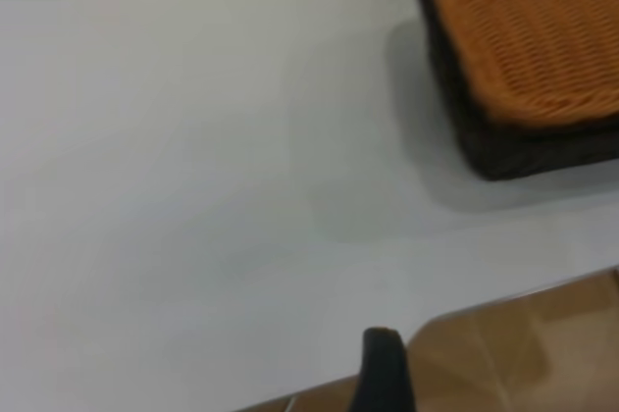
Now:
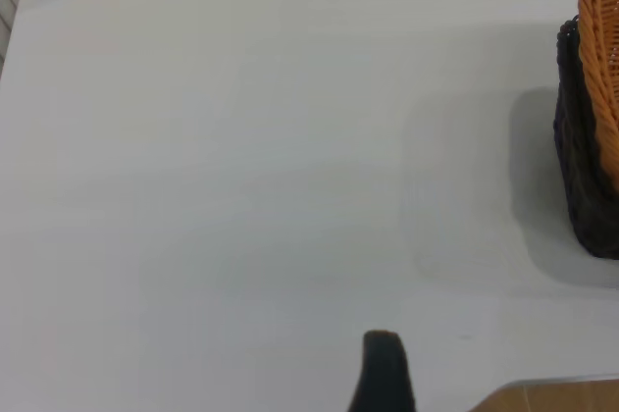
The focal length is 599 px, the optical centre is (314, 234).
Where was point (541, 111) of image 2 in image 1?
[413, 43]
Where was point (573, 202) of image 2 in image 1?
[457, 133]
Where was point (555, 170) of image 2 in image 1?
[437, 101]
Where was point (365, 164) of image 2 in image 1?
[252, 135]
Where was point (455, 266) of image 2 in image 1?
[361, 219]
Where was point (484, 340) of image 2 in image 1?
[401, 285]
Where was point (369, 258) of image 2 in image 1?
[276, 231]
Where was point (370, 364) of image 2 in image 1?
on the gripper
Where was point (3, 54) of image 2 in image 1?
out of view
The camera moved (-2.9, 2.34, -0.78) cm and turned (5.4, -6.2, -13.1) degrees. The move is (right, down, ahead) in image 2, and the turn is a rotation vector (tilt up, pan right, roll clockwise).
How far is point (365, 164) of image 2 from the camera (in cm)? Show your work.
Same point in image 1: (252, 135)
Lens distortion: small
Corrected for the turn = (252, 135) rotated by (-5.4, 6.2, 13.1) degrees = (334, 188)
Disparity in x = 334 - 365 = -31 px
Pixels from centre = 334 - 314 = 20 px
Depth = (focal length * move right - pixels from centre * move ahead) / disparity = (599 * (-2.9) - 20 * (-0.78)) / (-31) = (-1737.1 - (-15.6)) / (-31) = -1721.5 / (-31) = 55.5 cm
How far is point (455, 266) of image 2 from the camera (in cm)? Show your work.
Same point in image 1: (361, 219)
Lens distortion: small
Corrected for the turn = (361, 219) rotated by (-5.4, 6.2, 13.1) degrees = (422, 294)
Disparity in x = 422 - 455 = -33 px
Pixels from centre = 422 - 314 = 108 px
Depth = (focal length * move right - pixels from centre * move ahead) / disparity = (599 * (-2.9) - 108 * (-0.78)) / (-33) = (-1737.1 - (-84.24)) / (-33) = -1652.86 / (-33) = 50.1 cm
